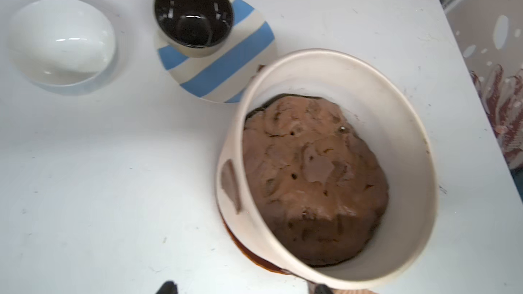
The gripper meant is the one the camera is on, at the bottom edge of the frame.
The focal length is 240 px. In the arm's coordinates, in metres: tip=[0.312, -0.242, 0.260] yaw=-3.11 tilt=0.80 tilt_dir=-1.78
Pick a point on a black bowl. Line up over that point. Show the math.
Black bowl: at (192, 5)
Where the gripper would land: (202, 253)
Offset right in the image ≈ -0.035 m
Offset up in the image ≈ 0.338 m
Image right, in the arm's axes = (cos(yaw), sin(yaw)) = (cos(-3.11), sin(-3.11)) = (-1.000, -0.032)
Image up, in the arm's axes = (-sin(yaw), cos(yaw)) = (0.032, -1.000)
Move = offset right · image right + offset up · image up = -0.035 · (-1.000, -0.032) + 0.338 · (0.032, -1.000) = (0.046, -0.337) m
Goal = tip + move = (0.312, -0.242) + (0.046, -0.337) = (0.358, -0.579) m
Distance to move = √(0.046² + (-0.337)²) = 0.340 m
Lined up before moving (within 0.02 m)? 0.340 ≥ 0.02, so no
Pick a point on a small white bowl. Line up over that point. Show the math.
Small white bowl: at (62, 45)
Where the gripper would land: (202, 253)
Offset right in the image ≈ -0.205 m
Offset up in the image ≈ 0.256 m
Image right, in the arm's axes = (cos(yaw), sin(yaw)) = (cos(-3.11), sin(-3.11)) = (-1.000, -0.032)
Image up, in the arm's axes = (-sin(yaw), cos(yaw)) = (0.032, -1.000)
Move = offset right · image right + offset up · image up = -0.205 · (-1.000, -0.032) + 0.256 · (0.032, -1.000) = (0.213, -0.249) m
Goal = tip + move = (0.312, -0.242) + (0.213, -0.249) = (0.525, -0.491) m
Distance to move = √(0.213² + (-0.249)²) = 0.328 m
Lined up before moving (within 0.02 m)? 0.328 ≥ 0.02, so no
